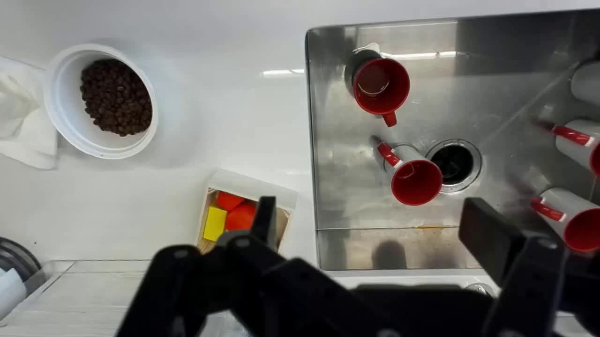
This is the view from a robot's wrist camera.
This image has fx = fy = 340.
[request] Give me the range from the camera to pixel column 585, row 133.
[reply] approx. 46.0 cm
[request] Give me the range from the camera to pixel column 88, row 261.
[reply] approx. 62.8 cm
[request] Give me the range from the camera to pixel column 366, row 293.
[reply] approx. 9.1 cm
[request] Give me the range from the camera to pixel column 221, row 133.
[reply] approx. 52.2 cm
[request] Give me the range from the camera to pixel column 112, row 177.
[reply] approx. 56.1 cm
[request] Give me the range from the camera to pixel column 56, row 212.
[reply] approx. 59.2 cm
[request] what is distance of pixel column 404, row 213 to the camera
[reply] approx. 56.2 cm
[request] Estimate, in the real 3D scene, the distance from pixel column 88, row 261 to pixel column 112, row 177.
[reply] approx. 18.7 cm
